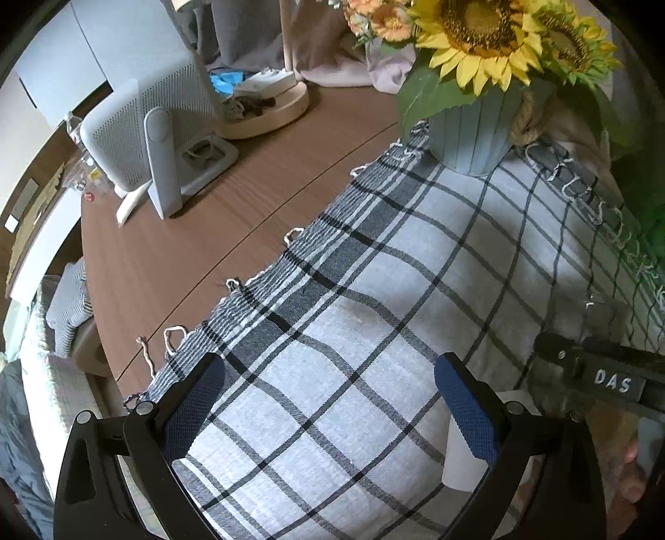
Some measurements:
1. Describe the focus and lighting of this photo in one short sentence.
The scene is evenly lit and mostly in clear focus.
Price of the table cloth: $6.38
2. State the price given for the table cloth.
$6.38
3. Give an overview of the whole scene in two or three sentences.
A brown wooden table is partly covered by a fringed white cloth with dark checks, with a pot of flowers standing at the far side. A white device on a stand and a round wooden tray sit on the bare part of the table. Black gripper fingers reach in from the bottom of the view, and part of a room with cushions shows on the left.
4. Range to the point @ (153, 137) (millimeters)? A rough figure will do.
182 millimetres
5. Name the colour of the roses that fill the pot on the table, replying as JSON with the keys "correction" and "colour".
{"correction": "The most prominent flowers in the pot are sunflowers, not roses.", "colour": "yellow"}
